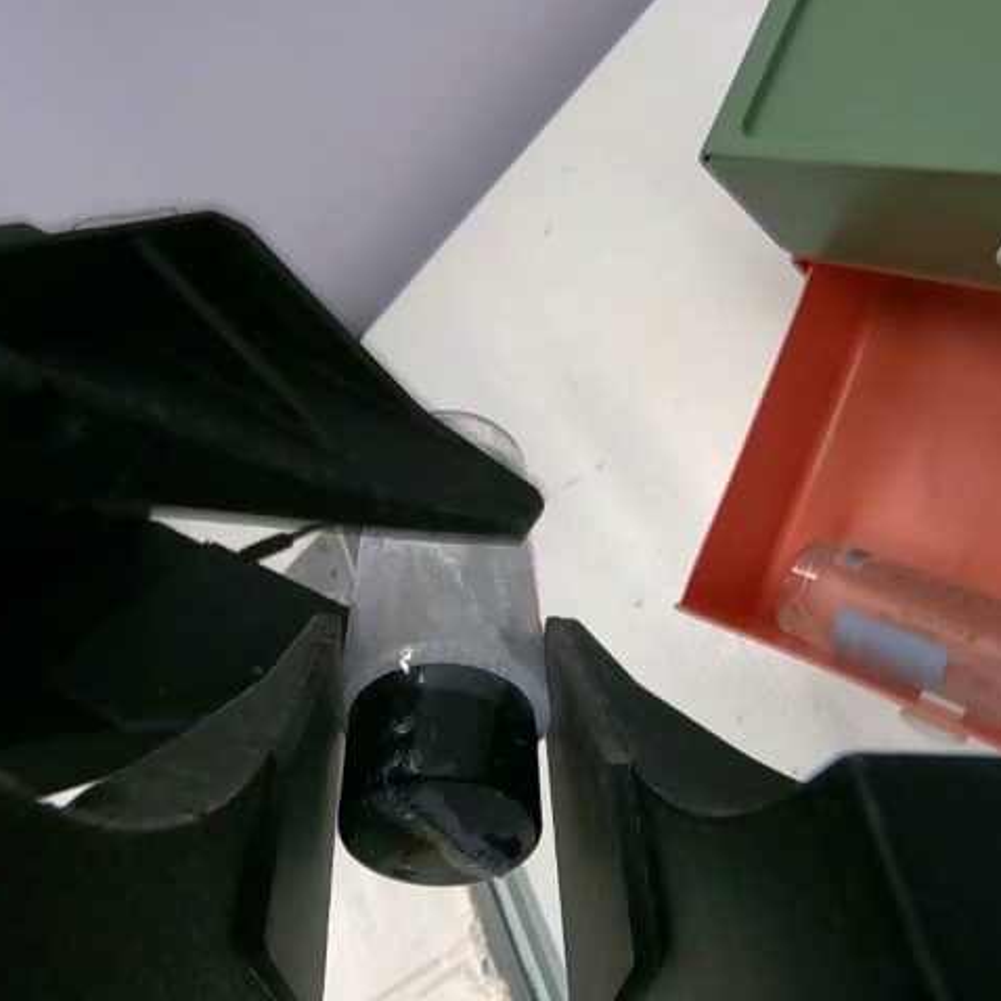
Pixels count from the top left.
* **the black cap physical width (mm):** 26
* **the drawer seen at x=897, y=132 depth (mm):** 210
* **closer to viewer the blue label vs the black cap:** black cap
